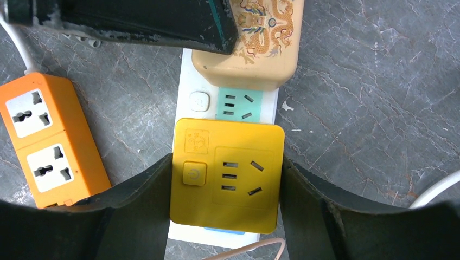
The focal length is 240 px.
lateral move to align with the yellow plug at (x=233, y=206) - 0.4 centimeters to the right
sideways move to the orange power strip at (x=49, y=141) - 14.9 centimeters to the left
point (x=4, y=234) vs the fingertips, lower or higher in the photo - Lower
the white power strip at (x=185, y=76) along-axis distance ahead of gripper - 6.7 centimeters
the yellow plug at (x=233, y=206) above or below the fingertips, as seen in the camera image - Below
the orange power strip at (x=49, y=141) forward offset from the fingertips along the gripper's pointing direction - 3.5 centimeters
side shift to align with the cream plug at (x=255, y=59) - 1.5 centimeters to the right
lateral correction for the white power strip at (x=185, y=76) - Left
